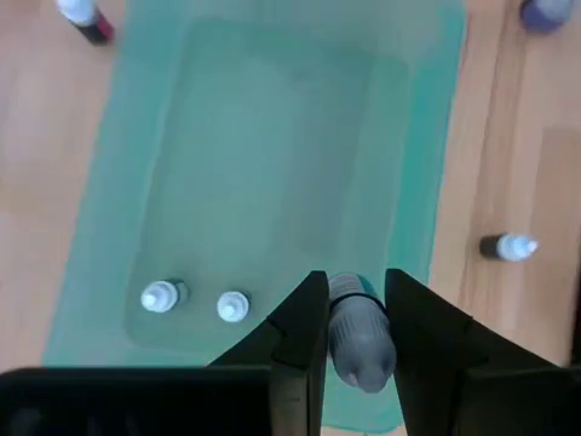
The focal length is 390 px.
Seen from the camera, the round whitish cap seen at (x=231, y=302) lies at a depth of 22.1 cm.
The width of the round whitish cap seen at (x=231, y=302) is 1.7 cm.
